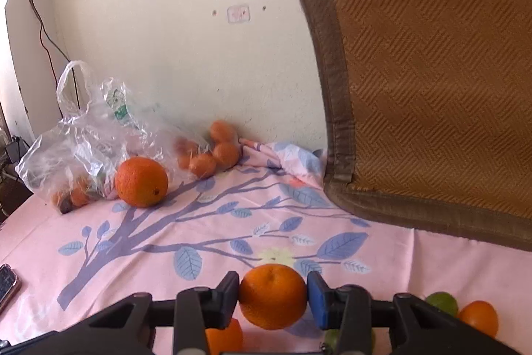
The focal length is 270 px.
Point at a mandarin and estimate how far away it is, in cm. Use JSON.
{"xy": [273, 296], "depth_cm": 12.7}
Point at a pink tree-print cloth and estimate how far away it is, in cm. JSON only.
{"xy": [168, 241], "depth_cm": 25.6}
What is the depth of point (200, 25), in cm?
31.5
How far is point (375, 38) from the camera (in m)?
0.232
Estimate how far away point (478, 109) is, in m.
0.211
